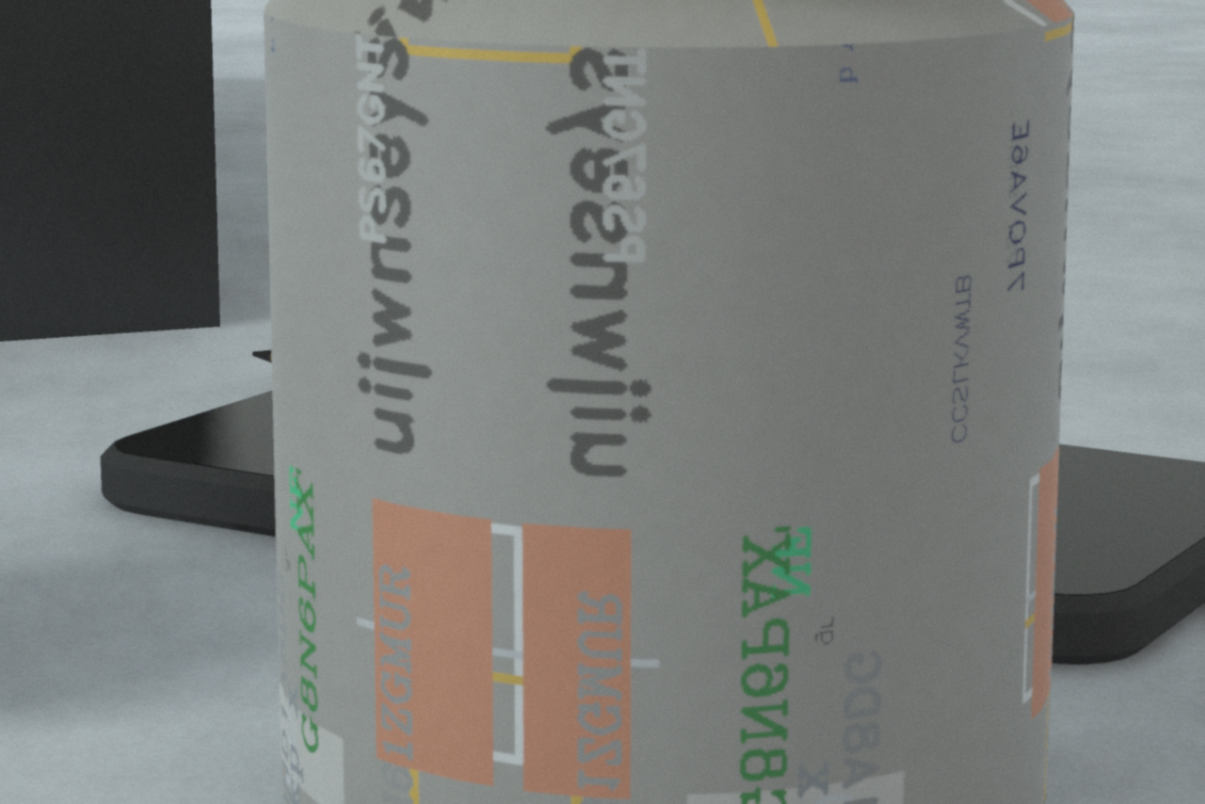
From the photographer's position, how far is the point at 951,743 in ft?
0.845

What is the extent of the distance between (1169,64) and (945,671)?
0.724 meters

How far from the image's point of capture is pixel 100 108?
1.694ft

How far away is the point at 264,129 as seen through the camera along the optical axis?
0.795 metres

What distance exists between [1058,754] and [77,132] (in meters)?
0.261

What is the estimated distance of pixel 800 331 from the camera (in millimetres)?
242

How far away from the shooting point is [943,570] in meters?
0.253

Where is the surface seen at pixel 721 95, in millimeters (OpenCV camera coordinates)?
(9, -24, 236)

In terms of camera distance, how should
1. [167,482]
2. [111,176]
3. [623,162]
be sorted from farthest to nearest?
1. [111,176]
2. [167,482]
3. [623,162]

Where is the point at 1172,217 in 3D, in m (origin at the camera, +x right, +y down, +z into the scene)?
(0.125, -0.040, 0.653)

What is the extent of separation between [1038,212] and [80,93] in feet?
0.953

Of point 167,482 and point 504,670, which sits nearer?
point 504,670

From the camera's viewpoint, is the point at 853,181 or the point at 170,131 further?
the point at 170,131

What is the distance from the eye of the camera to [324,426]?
258mm

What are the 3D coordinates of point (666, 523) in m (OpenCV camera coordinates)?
(0.005, 0.010, 0.244)

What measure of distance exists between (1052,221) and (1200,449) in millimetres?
189

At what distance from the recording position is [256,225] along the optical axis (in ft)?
2.102

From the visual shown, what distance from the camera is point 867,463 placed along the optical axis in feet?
0.808

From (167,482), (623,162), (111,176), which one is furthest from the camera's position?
(111,176)

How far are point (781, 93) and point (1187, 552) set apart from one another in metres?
0.139

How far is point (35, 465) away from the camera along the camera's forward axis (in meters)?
0.432

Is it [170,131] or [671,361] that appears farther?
[170,131]
